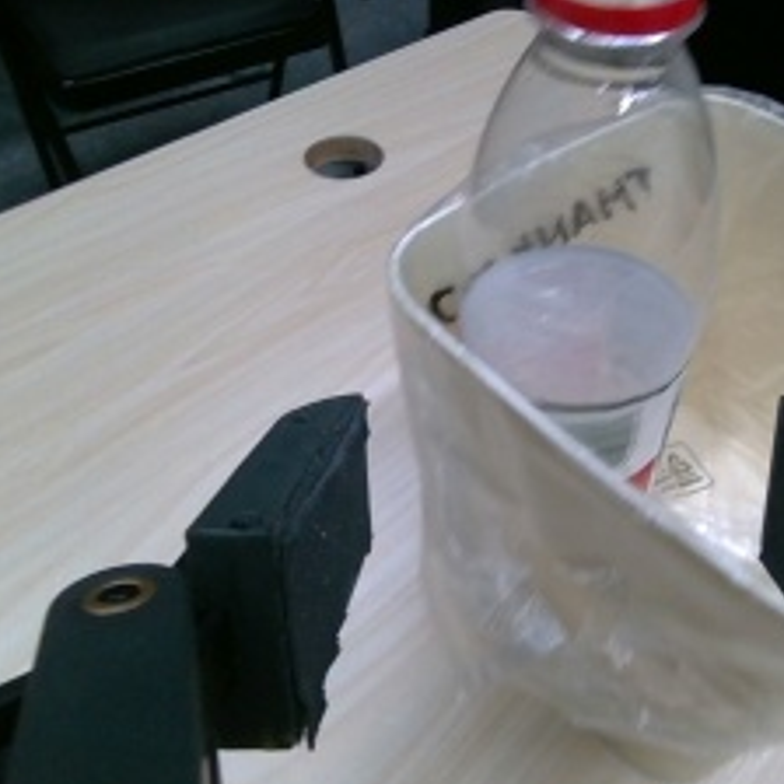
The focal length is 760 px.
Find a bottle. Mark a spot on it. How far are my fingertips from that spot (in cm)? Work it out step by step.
Where the fingertips would meet: pixel (572, 467), depth ≈ 11.4 cm
Bottle: pixel (586, 225), depth ≈ 16.1 cm
Ahead = object depth - fingertip depth = 16.1 - 11.4 = 4.7 cm
Right of the fingertips ≈ 0.7 cm
Down from the fingertips ≈ -4.8 cm
Straight-line distance = √(ahead² + right² + down²) = √(4.7² + 0.7² + (-4.8)²) = 6.8 cm
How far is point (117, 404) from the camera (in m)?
0.34
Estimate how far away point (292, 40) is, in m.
1.07
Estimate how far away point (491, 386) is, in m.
0.17
